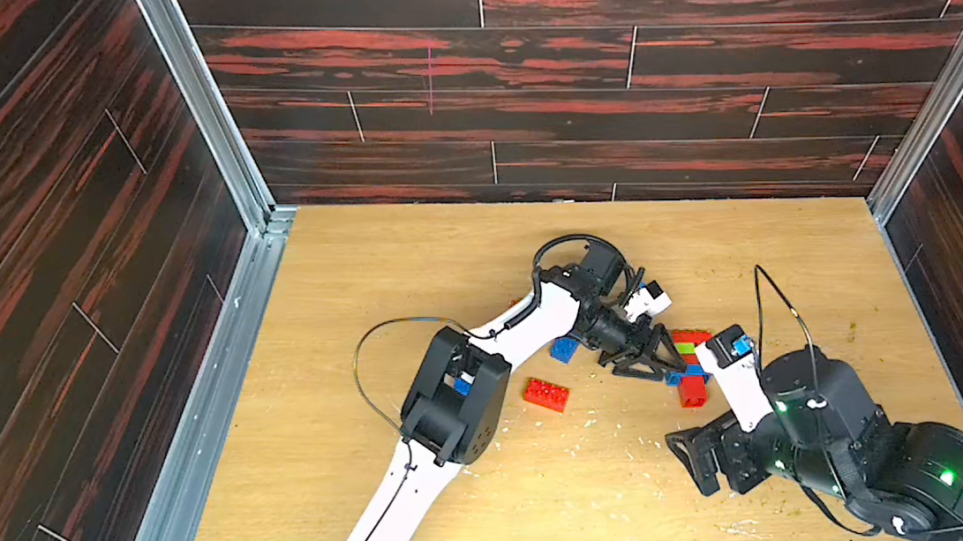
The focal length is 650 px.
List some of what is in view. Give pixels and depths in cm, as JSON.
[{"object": "red long lego", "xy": [538, 392], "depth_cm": 96.7}]
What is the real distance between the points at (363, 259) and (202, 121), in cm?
33.9
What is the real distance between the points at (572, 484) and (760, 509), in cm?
25.7
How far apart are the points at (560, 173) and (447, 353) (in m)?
0.586
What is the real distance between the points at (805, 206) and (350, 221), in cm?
86.7
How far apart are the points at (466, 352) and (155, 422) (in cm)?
55.1
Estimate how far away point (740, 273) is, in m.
1.138
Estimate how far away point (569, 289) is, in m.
0.837
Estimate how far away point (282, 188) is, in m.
1.242
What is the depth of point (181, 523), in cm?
88.3
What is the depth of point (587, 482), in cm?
90.7
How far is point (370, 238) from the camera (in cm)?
119.6
